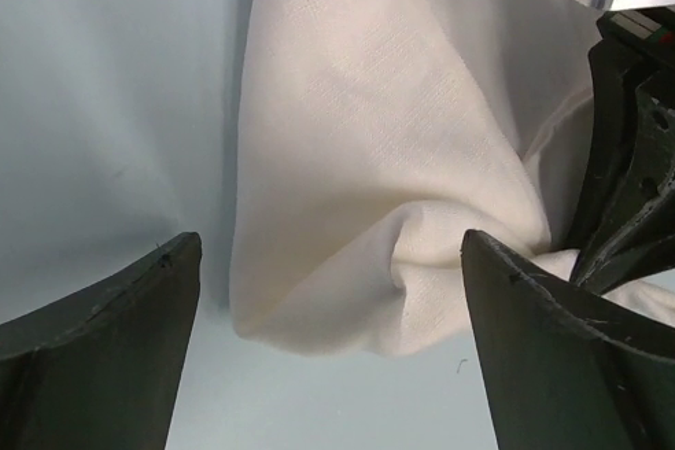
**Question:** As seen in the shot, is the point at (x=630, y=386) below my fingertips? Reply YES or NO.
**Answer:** YES

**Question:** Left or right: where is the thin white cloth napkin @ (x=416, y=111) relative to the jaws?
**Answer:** right

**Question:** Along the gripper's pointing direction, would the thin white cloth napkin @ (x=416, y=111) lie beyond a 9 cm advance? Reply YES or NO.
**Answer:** NO

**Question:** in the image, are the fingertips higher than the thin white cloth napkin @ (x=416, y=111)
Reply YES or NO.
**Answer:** NO

